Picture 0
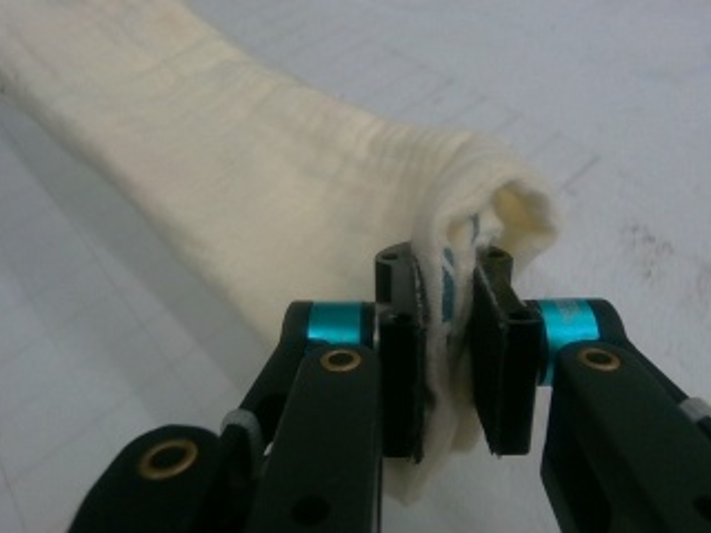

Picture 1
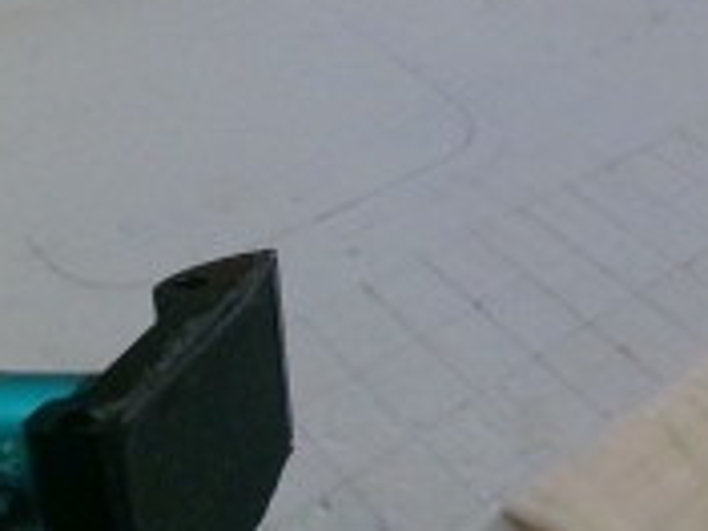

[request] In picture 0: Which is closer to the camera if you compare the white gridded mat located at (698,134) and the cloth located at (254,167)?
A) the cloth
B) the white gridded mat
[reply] A
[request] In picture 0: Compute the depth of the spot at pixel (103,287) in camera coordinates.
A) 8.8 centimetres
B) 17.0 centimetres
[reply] B
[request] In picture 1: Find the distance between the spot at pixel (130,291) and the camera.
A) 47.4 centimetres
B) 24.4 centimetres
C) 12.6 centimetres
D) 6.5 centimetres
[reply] B
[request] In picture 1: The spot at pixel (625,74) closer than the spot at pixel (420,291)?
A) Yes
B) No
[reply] B
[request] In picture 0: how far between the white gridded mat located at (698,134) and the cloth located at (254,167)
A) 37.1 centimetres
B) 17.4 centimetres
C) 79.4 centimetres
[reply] B
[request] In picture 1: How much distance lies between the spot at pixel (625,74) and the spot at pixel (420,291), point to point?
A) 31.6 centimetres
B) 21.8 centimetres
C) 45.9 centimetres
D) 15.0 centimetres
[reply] D
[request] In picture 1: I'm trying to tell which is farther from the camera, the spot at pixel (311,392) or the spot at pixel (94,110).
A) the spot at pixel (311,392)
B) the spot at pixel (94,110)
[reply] B
